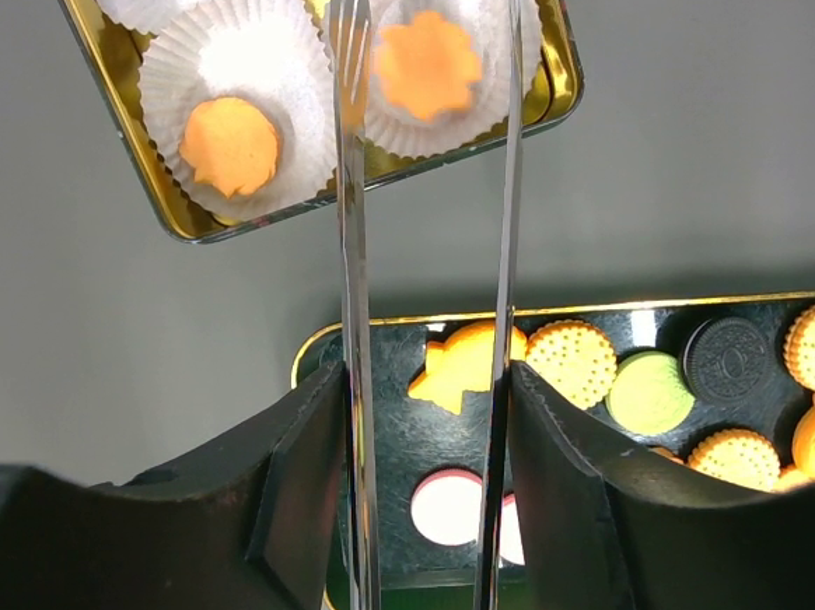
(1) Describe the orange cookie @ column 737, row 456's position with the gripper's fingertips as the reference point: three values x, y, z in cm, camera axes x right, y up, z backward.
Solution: (16.5, -6.1, -13.5)
